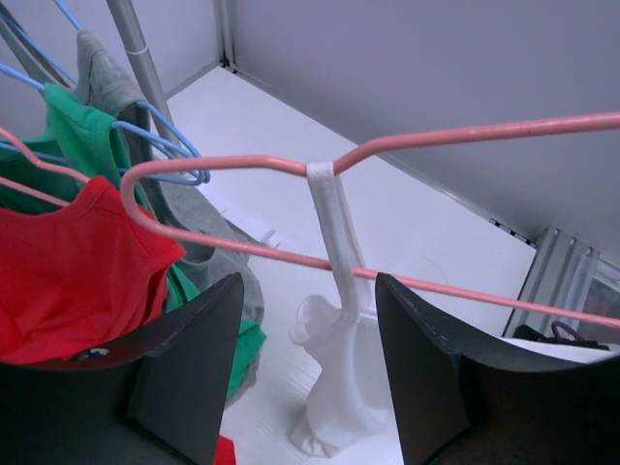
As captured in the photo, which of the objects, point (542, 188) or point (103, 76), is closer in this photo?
point (103, 76)

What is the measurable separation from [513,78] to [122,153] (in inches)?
20.67

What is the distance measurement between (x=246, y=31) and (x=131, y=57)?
432mm

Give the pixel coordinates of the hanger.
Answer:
(466, 134)

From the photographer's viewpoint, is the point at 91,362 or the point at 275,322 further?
the point at 275,322

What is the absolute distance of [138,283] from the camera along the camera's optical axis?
0.911ft

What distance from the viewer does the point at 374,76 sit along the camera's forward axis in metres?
0.659

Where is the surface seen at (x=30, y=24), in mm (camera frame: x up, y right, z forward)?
(279, -369, 492)

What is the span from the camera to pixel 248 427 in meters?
0.456

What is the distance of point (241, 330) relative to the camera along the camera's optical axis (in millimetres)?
449

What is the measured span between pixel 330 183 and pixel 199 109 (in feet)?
2.215

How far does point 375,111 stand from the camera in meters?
0.710

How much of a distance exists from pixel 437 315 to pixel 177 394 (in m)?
0.066

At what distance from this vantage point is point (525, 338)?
21.12 inches

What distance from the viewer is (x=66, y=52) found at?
1.791 feet

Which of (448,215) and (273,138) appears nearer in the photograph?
(448,215)

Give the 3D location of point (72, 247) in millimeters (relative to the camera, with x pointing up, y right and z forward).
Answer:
(-7, -198, 310)

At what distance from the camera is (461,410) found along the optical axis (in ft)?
0.212
